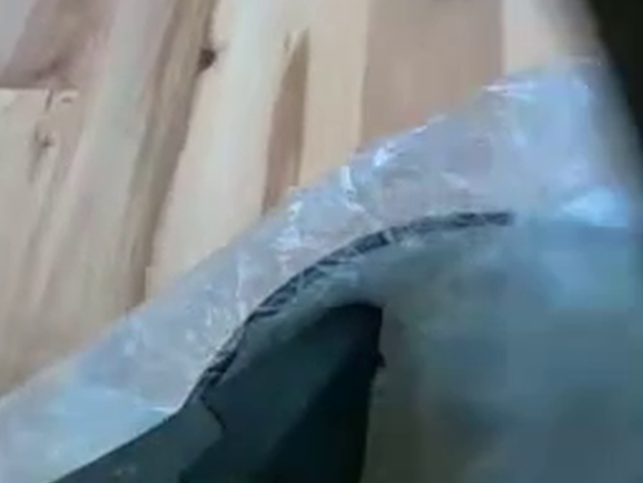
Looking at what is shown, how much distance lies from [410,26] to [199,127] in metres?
0.073

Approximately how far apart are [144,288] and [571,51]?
142 mm

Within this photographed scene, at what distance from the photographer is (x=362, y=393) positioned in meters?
0.080

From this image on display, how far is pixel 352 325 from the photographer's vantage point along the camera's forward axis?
0.097 m

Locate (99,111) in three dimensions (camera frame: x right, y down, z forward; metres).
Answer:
(-0.065, -0.039, 0.253)

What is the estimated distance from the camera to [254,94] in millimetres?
248

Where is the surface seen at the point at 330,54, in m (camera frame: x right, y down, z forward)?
(0.003, -0.058, 0.252)

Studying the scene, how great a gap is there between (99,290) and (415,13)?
0.126 meters

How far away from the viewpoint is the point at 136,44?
264 millimetres

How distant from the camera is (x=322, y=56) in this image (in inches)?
9.93

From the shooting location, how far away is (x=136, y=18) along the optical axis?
27.0 cm

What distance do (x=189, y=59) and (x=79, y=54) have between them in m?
0.035

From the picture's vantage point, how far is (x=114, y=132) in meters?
0.249

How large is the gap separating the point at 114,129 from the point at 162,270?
51mm

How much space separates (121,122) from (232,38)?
0.141 feet

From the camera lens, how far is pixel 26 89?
26.0 cm

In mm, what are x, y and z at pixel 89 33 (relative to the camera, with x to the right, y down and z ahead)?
(-73, -66, 268)

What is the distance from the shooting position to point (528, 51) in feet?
0.796
